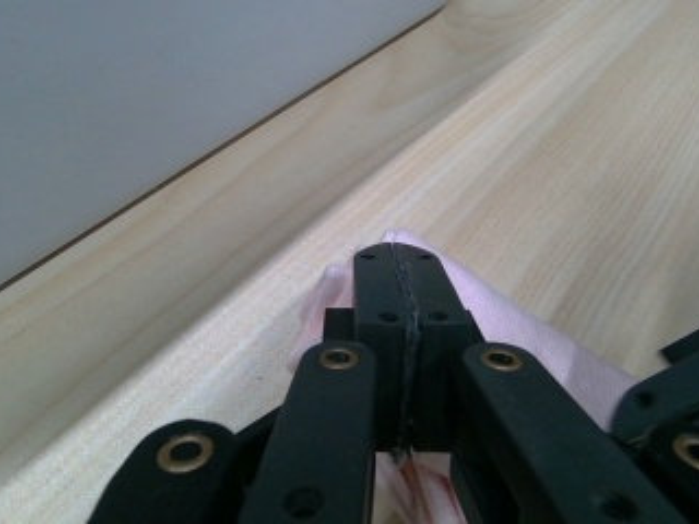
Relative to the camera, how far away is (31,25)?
0.264 ft

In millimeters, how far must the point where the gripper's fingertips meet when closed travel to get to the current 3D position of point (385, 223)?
41

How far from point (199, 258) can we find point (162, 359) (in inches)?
1.19

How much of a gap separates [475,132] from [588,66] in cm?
8.4

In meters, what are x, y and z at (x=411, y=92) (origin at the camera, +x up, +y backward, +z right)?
(0.067, -0.187, 0.025)

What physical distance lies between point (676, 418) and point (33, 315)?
142 millimetres

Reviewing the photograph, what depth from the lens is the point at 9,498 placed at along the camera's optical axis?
0.317 ft

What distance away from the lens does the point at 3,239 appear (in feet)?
0.358

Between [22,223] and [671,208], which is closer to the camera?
[22,223]

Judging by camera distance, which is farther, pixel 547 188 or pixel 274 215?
pixel 547 188

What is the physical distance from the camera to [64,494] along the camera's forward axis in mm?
98

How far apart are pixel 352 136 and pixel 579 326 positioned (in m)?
0.097

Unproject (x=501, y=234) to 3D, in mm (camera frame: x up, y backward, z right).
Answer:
(9, -154, 49)

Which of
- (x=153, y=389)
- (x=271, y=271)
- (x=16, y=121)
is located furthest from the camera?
(x=271, y=271)

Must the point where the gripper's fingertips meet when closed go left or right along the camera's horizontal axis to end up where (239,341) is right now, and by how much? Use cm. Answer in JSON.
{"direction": "left", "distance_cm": 3.8}

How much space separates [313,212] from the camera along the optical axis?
0.484 feet

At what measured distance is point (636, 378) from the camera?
13.2 cm

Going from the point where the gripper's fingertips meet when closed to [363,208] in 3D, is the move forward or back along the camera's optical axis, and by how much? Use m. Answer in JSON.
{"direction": "forward", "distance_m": 0.038}

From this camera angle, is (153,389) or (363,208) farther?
(363,208)

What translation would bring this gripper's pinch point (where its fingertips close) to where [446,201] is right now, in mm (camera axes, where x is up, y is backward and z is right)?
(28, -45, 22)

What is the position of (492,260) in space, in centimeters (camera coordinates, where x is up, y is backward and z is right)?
(0.0, -14.8, 4.5)

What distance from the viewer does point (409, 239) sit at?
0.144m

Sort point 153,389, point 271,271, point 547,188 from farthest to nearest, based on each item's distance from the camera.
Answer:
point 547,188, point 271,271, point 153,389

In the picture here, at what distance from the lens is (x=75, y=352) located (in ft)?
0.375

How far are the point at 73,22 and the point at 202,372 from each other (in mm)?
78

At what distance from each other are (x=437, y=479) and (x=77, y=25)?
0.107 meters

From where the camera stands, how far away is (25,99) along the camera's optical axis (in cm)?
8.9
